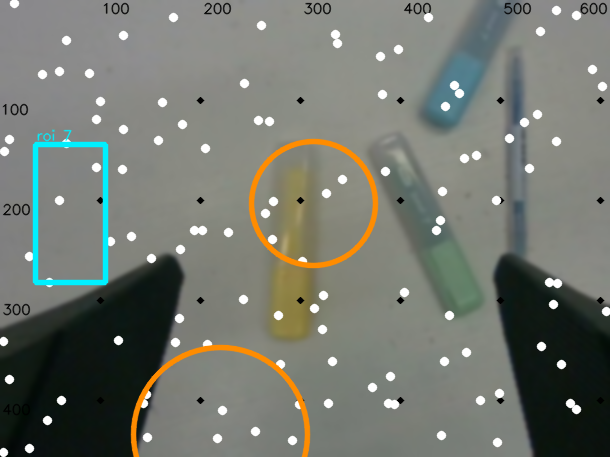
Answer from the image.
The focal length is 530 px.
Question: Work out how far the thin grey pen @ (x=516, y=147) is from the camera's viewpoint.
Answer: 320 mm

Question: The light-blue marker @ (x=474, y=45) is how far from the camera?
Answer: 311 mm

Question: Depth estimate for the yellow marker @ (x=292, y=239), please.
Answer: 319 mm

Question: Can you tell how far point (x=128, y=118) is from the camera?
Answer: 339 mm

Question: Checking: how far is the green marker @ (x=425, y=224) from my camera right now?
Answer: 310 mm

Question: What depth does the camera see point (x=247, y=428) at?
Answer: 323 mm

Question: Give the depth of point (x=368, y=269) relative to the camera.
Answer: 323 mm

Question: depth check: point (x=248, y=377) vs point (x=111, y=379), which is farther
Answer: Point (x=248, y=377)

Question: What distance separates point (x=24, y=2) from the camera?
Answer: 348 mm

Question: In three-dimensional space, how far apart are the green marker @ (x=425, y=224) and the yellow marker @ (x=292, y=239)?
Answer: 80 mm

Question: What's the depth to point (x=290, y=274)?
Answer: 313 mm

